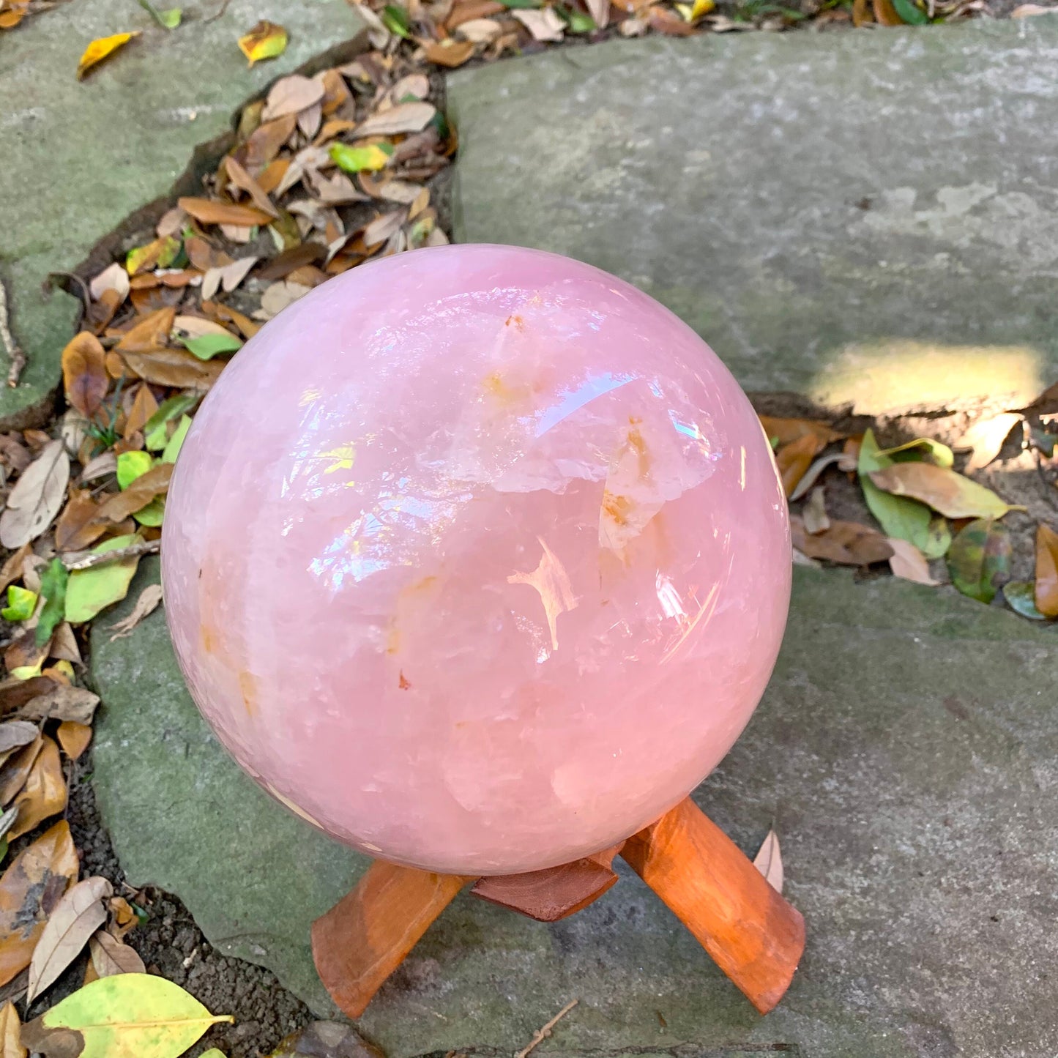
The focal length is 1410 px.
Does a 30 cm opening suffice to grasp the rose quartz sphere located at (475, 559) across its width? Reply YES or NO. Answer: YES
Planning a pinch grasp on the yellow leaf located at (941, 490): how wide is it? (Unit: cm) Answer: 1.8
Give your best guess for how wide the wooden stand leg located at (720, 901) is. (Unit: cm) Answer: 3.1
